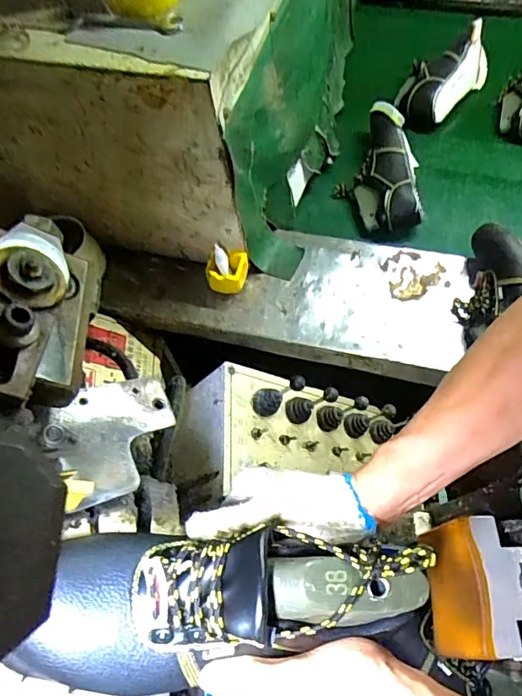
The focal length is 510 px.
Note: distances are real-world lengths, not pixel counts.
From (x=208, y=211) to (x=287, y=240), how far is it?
174 mm

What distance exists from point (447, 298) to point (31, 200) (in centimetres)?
72.2

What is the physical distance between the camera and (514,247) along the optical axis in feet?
2.56

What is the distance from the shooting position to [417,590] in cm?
29.8

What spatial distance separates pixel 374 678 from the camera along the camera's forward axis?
0.29 meters

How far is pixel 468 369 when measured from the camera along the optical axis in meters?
0.36

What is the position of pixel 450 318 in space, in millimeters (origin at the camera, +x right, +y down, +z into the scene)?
(322, -49, 845)

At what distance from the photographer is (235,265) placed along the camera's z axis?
0.92 metres

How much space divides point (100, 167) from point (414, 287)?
0.53 m

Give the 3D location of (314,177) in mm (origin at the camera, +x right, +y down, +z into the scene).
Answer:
(110, -335, 1058)

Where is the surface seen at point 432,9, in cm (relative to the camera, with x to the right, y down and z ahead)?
(41.8, -80.5, 130.7)

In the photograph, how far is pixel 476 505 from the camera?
0.50m

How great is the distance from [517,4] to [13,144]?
1122mm

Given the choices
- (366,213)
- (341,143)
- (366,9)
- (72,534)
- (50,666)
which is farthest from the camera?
(366,9)

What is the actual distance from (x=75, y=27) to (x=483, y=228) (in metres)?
0.64

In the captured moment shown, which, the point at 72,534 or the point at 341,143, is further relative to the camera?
the point at 341,143

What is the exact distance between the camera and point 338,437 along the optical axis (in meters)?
0.79

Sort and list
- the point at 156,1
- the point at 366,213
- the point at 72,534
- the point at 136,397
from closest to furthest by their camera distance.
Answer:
the point at 72,534 → the point at 136,397 → the point at 156,1 → the point at 366,213

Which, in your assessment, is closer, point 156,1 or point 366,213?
point 156,1

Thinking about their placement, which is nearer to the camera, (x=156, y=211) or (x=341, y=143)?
(x=156, y=211)

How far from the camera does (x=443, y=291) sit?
0.87 meters

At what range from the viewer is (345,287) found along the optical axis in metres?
0.90

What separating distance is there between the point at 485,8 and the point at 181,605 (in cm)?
141.1
